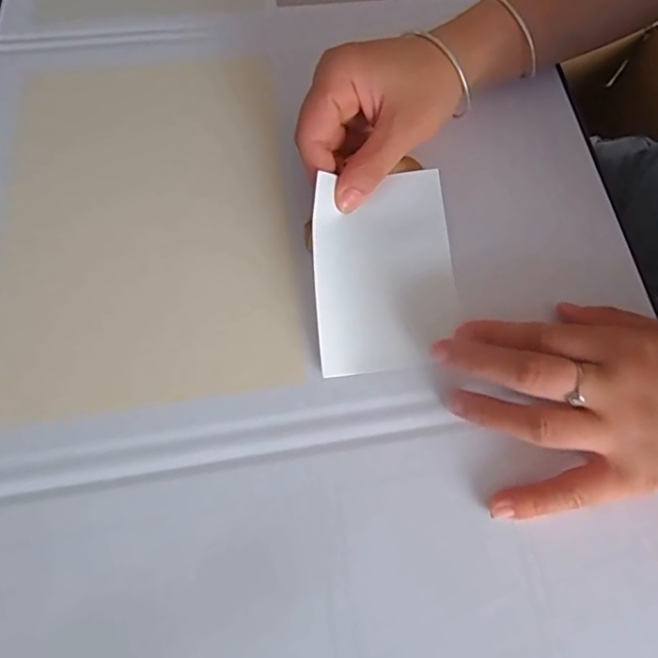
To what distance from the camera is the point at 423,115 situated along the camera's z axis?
0.885 feet

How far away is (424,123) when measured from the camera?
272 mm

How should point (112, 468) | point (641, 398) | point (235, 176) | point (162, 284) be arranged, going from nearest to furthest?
1. point (641, 398)
2. point (112, 468)
3. point (162, 284)
4. point (235, 176)

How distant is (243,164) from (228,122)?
34 millimetres

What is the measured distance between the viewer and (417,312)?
284 mm

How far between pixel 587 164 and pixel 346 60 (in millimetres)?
178

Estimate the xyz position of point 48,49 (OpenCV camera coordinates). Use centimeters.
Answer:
(-18.8, -19.1, 35.3)

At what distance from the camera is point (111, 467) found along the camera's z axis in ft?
0.884

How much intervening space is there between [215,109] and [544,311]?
25.2 cm

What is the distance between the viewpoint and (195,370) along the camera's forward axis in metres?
0.284

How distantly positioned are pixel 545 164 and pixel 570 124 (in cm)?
3.3

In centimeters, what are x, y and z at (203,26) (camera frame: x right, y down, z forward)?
(-8.8, -21.5, 35.7)

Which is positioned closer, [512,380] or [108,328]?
[512,380]

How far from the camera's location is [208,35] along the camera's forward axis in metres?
0.357

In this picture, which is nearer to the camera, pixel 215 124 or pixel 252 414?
pixel 252 414

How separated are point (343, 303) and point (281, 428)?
7.1 cm

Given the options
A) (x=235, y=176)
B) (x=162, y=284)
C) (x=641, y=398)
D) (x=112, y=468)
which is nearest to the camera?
(x=641, y=398)

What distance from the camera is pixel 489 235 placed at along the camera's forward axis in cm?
32.4

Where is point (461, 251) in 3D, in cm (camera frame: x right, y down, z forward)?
(8.4, -5.0, 32.0)

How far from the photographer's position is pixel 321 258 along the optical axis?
0.931 feet

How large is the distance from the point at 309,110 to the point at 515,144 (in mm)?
149

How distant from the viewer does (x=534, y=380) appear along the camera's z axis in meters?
0.233

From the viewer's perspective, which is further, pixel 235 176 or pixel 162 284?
pixel 235 176
